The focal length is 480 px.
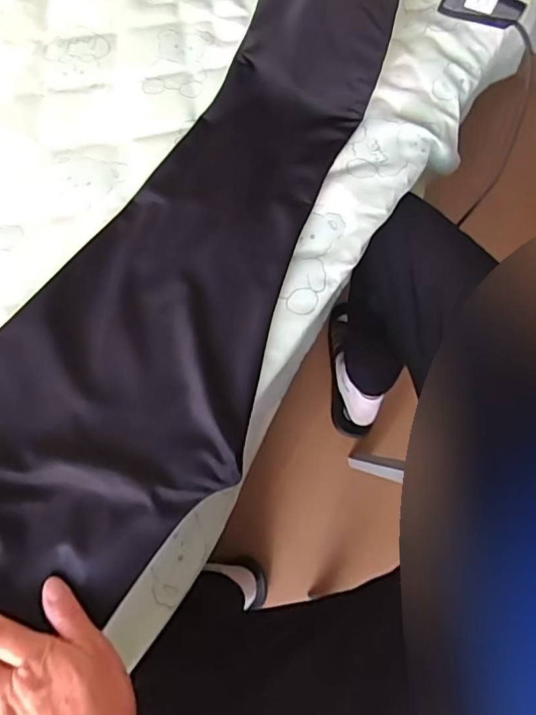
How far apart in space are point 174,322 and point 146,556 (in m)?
0.205

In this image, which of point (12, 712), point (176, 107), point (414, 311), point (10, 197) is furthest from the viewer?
point (414, 311)

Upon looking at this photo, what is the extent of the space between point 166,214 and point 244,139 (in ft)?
0.482

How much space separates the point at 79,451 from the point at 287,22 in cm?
51.4

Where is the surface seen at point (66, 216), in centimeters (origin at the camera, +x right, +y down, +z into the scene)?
(-24.7, -17.3, 54.0)

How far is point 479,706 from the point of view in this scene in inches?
15.46

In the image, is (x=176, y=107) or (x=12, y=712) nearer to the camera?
(x=12, y=712)

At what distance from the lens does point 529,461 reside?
0.448 m

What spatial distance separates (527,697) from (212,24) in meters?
0.781

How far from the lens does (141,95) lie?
1.941 feet

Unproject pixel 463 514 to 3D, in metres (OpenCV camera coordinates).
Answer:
(0.148, 0.109, 0.450)

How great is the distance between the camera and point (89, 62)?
1.951 feet

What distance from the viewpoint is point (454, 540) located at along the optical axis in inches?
17.49

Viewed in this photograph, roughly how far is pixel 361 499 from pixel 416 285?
0.514 m

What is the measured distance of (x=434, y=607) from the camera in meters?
0.427

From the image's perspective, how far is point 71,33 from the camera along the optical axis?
0.611 metres

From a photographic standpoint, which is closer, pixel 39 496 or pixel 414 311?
pixel 39 496

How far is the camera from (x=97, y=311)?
1.618ft

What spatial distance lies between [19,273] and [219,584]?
0.599 m

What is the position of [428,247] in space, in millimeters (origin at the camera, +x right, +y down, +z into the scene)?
(212, -158, 664)

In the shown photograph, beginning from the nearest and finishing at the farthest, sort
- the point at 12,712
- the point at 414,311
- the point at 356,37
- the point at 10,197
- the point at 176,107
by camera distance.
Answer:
1. the point at 12,712
2. the point at 356,37
3. the point at 10,197
4. the point at 176,107
5. the point at 414,311

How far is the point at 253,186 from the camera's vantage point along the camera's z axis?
0.544 meters
